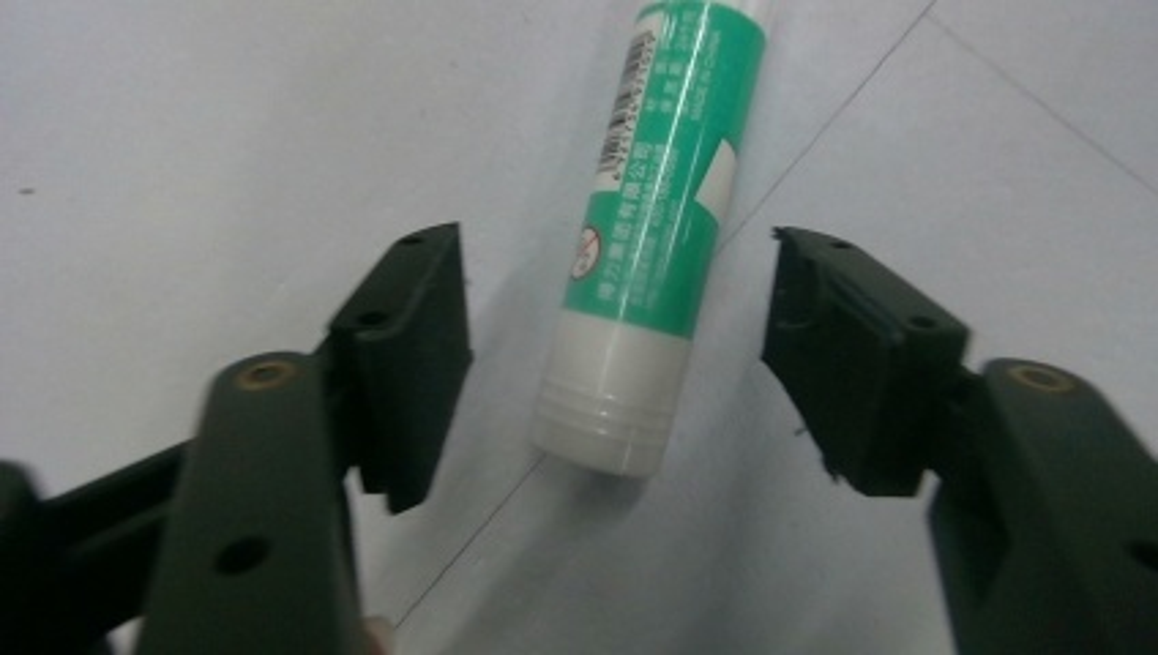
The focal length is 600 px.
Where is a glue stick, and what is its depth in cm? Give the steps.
Location: (654, 233)
Edge pixels: (584, 215), (714, 249)
Size in the image = sqrt((714 - 584)**2 + (249 - 215)**2) = 134 px
True size ~ 2.3 cm
Depth = focal length * true size / size in the image = 600 * 2.3 / 134 = 10.3 cm
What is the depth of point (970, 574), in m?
0.066
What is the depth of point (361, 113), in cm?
12.5
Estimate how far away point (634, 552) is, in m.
0.120
